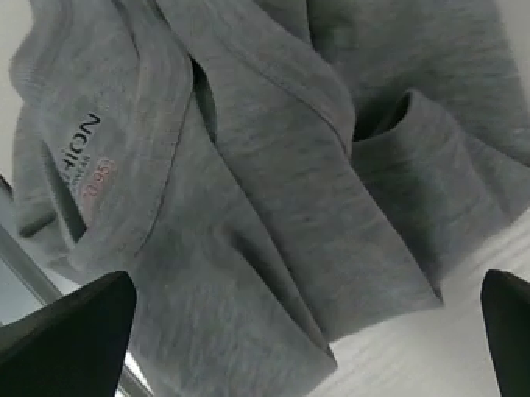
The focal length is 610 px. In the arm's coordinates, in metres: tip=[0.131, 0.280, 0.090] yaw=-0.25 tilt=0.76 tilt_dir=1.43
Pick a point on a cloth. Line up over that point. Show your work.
Cloth: pixel (275, 125)
Where the gripper would land: (314, 271)
Offset right in the picture ≈ -0.008 m
Offset up in the picture ≈ 0.041 m
Picture right, in the arm's axes = (cos(yaw), sin(yaw)) = (cos(-0.25), sin(-0.25)) = (0.969, -0.247)
Picture up, in the arm's axes = (-sin(yaw), cos(yaw)) = (0.247, 0.969)
Move = offset right * picture right + offset up * picture up = -0.008 * (0.969, -0.247) + 0.041 * (0.247, 0.969) = (0.002, 0.042) m
Target = tip + move = (0.131, 0.280) + (0.002, 0.042) = (0.133, 0.322) m
Distance to move = sqrt(0.002^2 + 0.042^2) = 0.042 m
Already lined up (within 0.02 m)? 0.042 >= 0.02, so no
